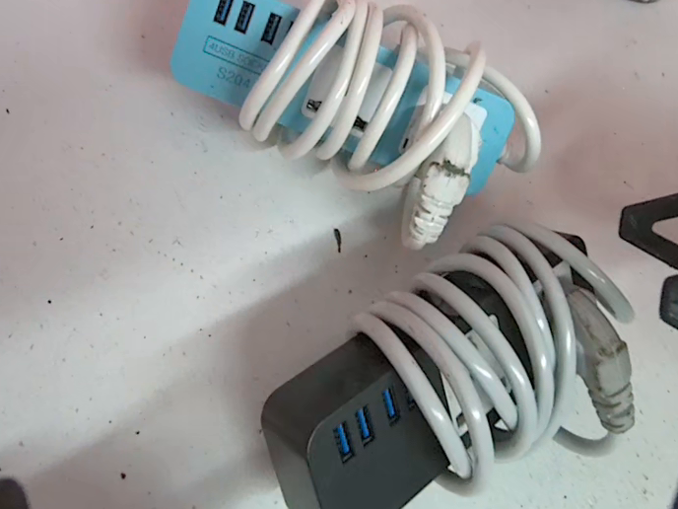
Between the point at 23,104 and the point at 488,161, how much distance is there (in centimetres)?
21.2

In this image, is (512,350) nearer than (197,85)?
Yes

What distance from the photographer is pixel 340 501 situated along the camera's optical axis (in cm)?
23.6

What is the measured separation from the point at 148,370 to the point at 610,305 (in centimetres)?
18.7

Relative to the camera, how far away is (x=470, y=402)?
0.242 meters

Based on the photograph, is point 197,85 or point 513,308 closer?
point 513,308

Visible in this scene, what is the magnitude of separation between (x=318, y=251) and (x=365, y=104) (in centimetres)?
6.8

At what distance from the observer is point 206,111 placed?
314mm

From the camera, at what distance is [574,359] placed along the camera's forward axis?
0.844 ft

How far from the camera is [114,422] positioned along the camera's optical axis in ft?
0.869

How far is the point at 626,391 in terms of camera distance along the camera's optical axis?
0.917 ft

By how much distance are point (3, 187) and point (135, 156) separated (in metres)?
0.054

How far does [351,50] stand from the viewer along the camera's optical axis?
0.900 ft

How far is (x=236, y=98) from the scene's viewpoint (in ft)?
0.946

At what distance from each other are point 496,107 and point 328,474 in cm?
16.7

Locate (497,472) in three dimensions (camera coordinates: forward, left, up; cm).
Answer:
(31.4, -7.2, -8.8)

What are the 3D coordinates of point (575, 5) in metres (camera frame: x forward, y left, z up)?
(0.433, -0.163, 0.161)

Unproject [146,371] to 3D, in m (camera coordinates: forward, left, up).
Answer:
(0.273, 0.076, -0.041)

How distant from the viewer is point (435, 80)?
274 mm

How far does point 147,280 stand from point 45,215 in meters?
0.048
